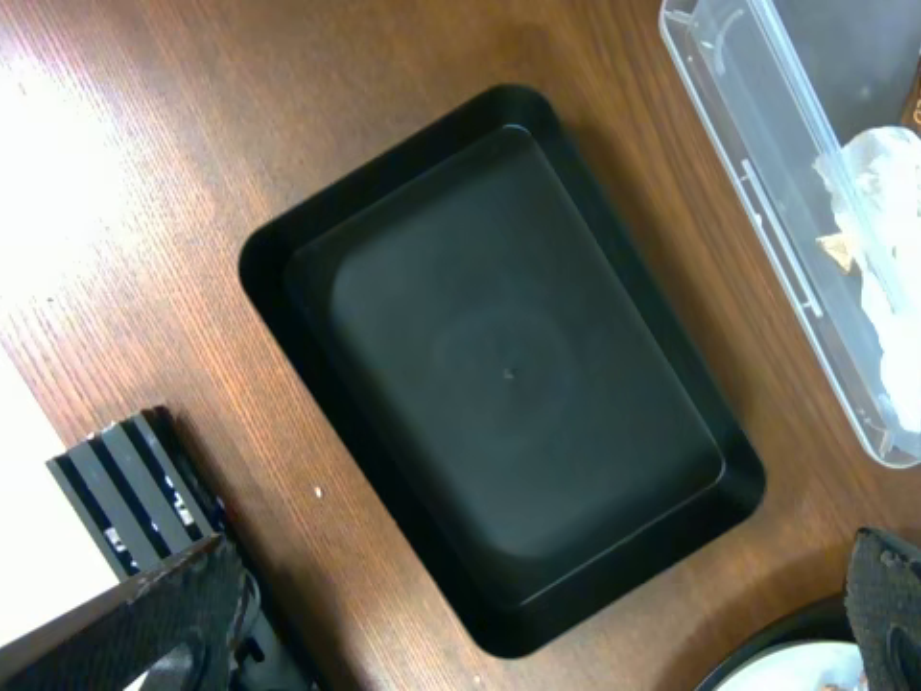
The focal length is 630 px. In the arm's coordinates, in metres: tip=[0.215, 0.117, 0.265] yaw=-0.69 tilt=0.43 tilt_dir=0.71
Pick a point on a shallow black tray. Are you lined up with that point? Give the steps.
Shallow black tray: pixel (453, 290)
Going straight down, the gripper lands at: (515, 388)
Gap right in the picture ≈ -0.036 m
Gap up in the picture ≈ 0.057 m
Picture right, in the arm's axes = (cos(yaw), sin(yaw)) = (cos(-0.69), sin(-0.69)) = (0.771, -0.637)
Picture up, in the arm's axes = (-sin(yaw), cos(yaw)) = (0.637, 0.771)
Move = gap right * picture right + gap up * picture up = -0.036 * (0.771, -0.637) + 0.057 * (0.637, 0.771) = (0.009, 0.067) m
Target = tip + move = (0.215, 0.117) + (0.009, 0.067) = (0.224, 0.184) m
Distance to move = sqrt(0.009^2 + 0.067^2) = 0.068 m
Lined up (within 0.02 m)? 0.068 >= 0.02, so no
